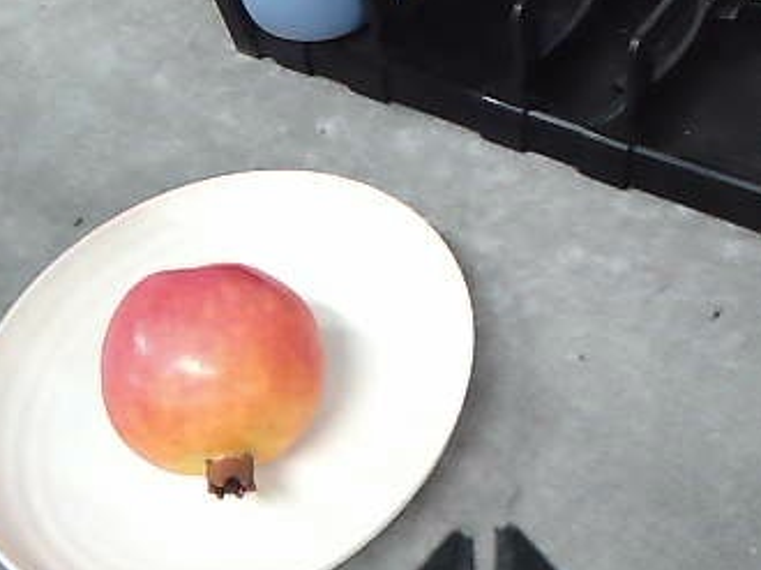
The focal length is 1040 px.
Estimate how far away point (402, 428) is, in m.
0.393
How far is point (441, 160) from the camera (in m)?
0.484
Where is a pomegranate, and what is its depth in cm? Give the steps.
Position in the image: (213, 368)
Opposite edges: (106, 330), (316, 409)
Size in the image = √((316 − 106)² + (409 − 330)²) = 224 px
Actual size ≈ 7.6 cm
Distance = focal length × actual size ÷ size in the image = 1040 × 7.6 ÷ 224 = 35.3 cm
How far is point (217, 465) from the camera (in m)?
0.352
